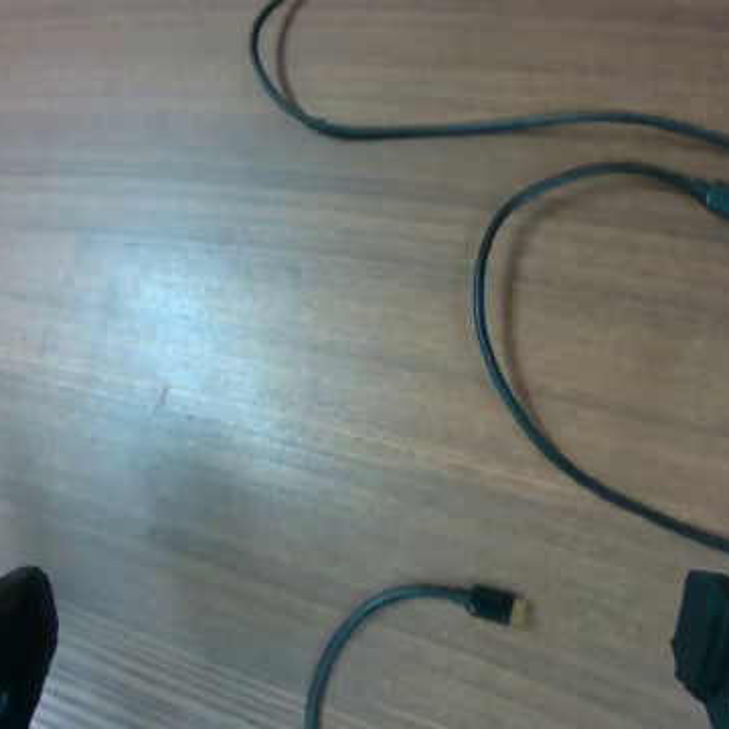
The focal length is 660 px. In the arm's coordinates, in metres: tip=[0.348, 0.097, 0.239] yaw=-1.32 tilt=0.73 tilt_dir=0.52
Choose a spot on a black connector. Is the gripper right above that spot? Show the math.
Black connector: pixel (497, 606)
Going straight down, the gripper lands at: (493, 562)
Error right in the picture ≈ 0.001 m
Error up in the picture ≈ -0.021 m
Picture right, in the arm's axes = (cos(yaw), sin(yaw)) = (cos(-1.32), sin(-1.32)) = (0.248, -0.969)
Picture up, in the arm's axes = (-sin(yaw), cos(yaw)) = (0.969, 0.248)
Move = error right * picture right + error up * picture up = 0.001 * (0.248, -0.969) + (-0.021) * (0.969, 0.248) = (-0.020, -0.006) m
New position = tip + move = (0.348, 0.097) + (-0.020, -0.006) = (0.328, 0.091) m
Distance to move = sqrt((-0.020)^2 + (-0.006)^2) = 0.021 m
Lined up (within 0.02 m)? 0.021 >= 0.02, so no
